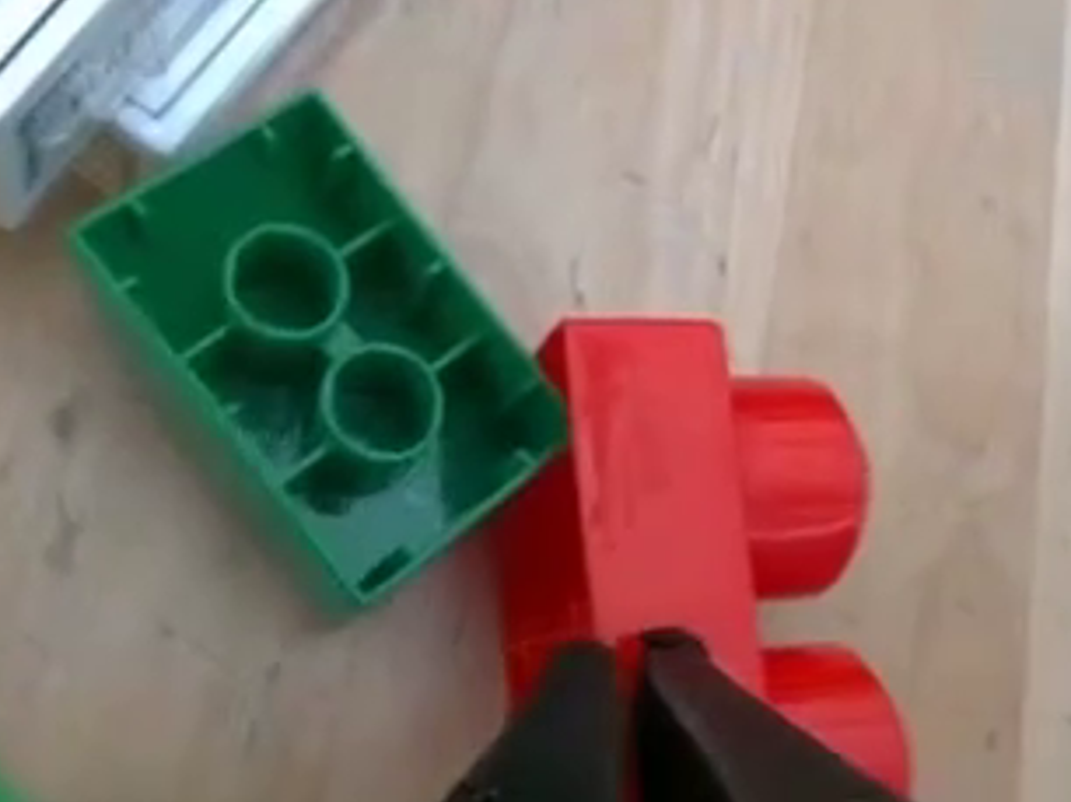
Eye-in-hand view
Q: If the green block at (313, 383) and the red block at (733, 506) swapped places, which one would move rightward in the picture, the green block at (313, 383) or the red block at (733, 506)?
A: the green block
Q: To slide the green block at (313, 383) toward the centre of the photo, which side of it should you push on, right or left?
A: left
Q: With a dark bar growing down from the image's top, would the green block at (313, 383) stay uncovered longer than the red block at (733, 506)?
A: no
